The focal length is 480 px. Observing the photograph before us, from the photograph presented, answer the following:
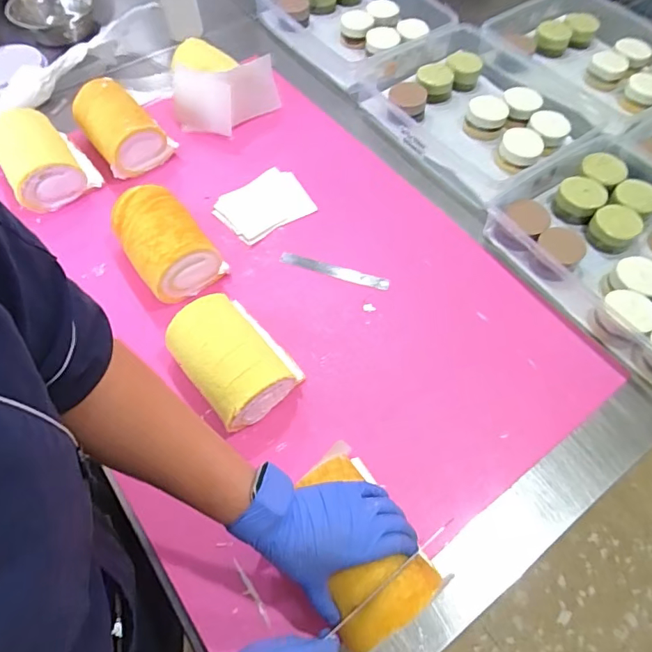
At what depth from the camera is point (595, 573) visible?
115.2 centimetres

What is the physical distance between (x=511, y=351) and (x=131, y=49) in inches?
35.62

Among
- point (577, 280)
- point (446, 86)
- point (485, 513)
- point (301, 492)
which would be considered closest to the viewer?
point (301, 492)

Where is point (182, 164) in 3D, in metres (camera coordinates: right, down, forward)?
(-0.240, -0.271, 0.813)

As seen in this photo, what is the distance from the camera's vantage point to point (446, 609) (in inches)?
19.62

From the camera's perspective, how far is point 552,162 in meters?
0.753

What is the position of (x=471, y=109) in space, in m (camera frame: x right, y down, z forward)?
(0.252, -0.376, 0.840)

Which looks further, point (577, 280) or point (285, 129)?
point (285, 129)

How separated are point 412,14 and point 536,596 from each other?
4.305ft

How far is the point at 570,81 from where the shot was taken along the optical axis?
36.49 inches

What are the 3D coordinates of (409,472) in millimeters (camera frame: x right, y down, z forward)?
(99, 175, 577)

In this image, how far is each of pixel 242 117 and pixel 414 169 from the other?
315mm

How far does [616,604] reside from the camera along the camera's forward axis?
43.97 inches

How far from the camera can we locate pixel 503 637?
3.590 ft

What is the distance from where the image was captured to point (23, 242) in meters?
0.304

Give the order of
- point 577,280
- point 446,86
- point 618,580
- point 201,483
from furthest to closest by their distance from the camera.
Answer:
1. point 618,580
2. point 446,86
3. point 577,280
4. point 201,483

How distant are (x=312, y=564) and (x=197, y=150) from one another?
690mm

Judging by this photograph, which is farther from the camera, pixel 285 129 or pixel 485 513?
pixel 285 129

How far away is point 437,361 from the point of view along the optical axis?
64.5cm

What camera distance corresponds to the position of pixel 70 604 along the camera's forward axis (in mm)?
250

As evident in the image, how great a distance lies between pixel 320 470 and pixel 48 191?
621 mm

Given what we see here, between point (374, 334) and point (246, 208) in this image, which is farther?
point (246, 208)

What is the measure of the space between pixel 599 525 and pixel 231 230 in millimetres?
1155
